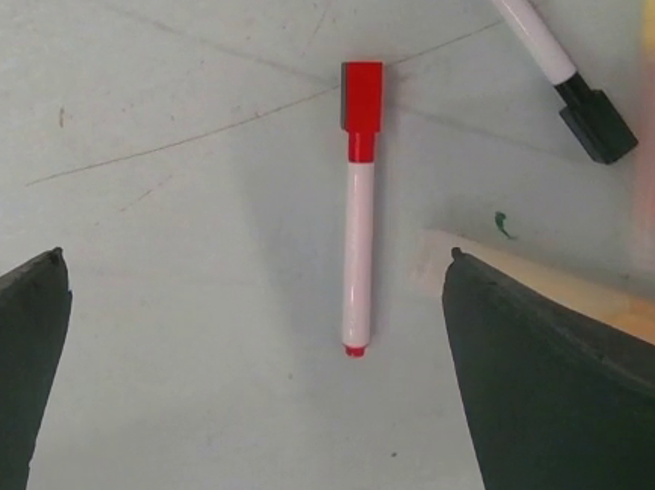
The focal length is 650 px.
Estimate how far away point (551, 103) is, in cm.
22.6
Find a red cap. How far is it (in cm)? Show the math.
Pixel: (361, 73)
Opposite edges: (362, 62), (362, 162)
Apparent size = 162 - 62 = 100 px
Physical size ~ 3.3 cm
Depth = focal length * physical size / apparent size = 650 * 3.3 / 100 = 21.4 cm
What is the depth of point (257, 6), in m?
0.218
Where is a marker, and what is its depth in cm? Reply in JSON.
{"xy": [592, 118], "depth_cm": 21.7}
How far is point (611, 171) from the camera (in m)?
0.231
